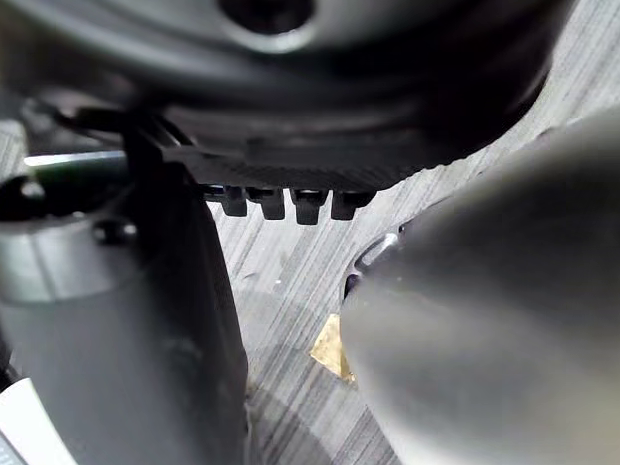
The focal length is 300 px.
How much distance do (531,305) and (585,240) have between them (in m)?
0.025

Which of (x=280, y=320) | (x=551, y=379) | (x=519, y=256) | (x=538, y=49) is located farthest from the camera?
(x=280, y=320)

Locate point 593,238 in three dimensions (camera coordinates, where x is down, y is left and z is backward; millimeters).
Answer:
(2, -85, -88)

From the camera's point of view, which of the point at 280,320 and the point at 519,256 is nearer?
the point at 519,256

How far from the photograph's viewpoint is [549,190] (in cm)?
10.8

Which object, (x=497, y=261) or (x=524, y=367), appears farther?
(x=497, y=261)

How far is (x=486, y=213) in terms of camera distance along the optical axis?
0.279 ft

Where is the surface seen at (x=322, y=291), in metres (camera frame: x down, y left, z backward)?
(0.129, -0.028, -0.659)

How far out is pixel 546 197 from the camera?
0.352ft

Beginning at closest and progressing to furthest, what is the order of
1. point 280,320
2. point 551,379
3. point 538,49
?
point 538,49, point 551,379, point 280,320

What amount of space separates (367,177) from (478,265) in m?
0.066

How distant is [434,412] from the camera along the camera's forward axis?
10.2 cm

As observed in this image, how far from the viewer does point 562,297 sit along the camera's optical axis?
86 mm

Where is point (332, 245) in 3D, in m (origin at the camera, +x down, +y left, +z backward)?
(0.028, -0.049, -0.647)

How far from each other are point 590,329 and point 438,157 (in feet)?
0.213

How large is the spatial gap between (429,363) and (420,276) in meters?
0.037

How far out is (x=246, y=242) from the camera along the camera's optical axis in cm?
69.8

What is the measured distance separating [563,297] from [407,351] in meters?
0.057

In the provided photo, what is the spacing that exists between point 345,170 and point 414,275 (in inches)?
3.41

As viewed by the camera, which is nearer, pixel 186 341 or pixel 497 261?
pixel 186 341

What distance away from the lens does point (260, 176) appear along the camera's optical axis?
0.236 feet

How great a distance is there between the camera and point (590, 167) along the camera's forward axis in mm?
104

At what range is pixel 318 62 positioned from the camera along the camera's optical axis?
0.045 metres
